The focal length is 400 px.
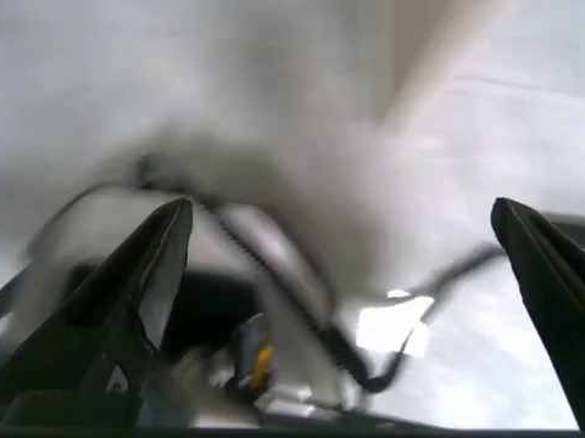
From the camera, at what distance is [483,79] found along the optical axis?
0.69 m

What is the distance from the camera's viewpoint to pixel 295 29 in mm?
728

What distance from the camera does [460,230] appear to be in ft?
2.35

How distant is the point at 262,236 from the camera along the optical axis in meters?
0.56

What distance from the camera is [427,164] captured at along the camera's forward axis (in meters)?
0.72

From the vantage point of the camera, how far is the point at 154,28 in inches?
30.04

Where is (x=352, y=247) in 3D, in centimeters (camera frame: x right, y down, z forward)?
(11.3, 5.4, 74.3)

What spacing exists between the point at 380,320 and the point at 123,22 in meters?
0.75

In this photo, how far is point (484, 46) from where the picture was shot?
2.269ft

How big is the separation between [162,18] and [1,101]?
1.242 feet

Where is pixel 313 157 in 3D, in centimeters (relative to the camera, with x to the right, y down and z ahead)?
(4.0, -11.5, 74.3)

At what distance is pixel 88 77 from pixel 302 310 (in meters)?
0.63

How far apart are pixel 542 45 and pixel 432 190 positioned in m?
0.32

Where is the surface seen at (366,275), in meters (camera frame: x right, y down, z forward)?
(0.139, 0.108, 0.746)

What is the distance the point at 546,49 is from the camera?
679 mm

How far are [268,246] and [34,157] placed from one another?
583mm

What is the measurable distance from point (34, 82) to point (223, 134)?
1.325ft

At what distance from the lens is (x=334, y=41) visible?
0.72 meters
